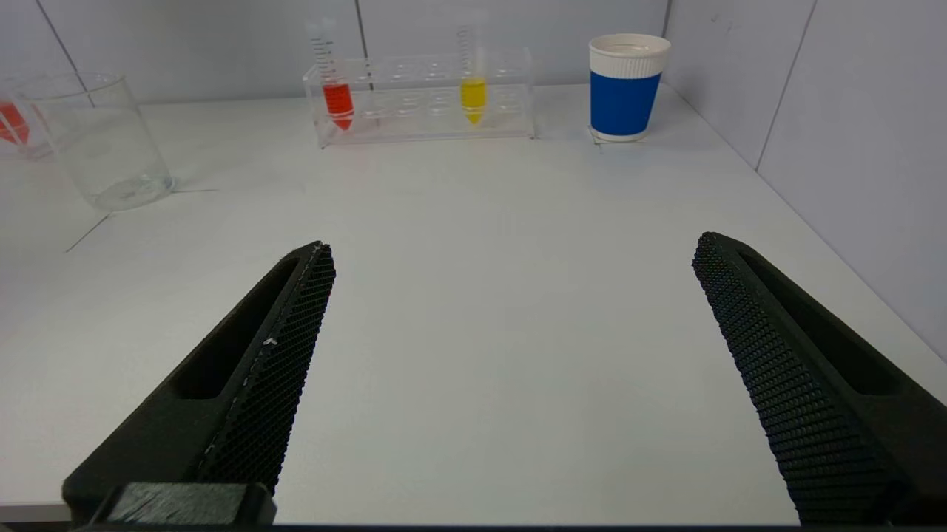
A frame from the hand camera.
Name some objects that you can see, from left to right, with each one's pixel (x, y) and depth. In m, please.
- clear glass beaker: [94, 126], 0.393 m
- tube with red liquid: [336, 92], 0.503 m
- clear test tube rack: [408, 98], 0.628 m
- tube with yellow liquid: [473, 87], 0.499 m
- blue paper cup: [626, 69], 0.448 m

